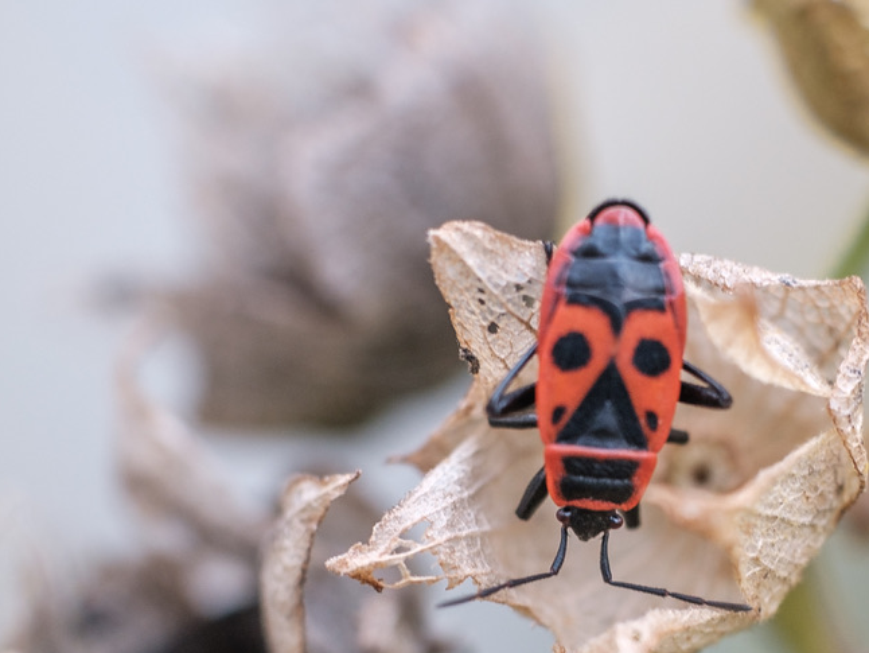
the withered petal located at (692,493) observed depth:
5.8 centimeters
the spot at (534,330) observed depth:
5.6 centimeters
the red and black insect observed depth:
5.5 centimeters
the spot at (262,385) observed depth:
8.4 centimeters
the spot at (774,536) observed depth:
5.4 centimeters
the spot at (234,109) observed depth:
8.4 centimeters
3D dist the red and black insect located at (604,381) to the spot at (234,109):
3.4 centimeters
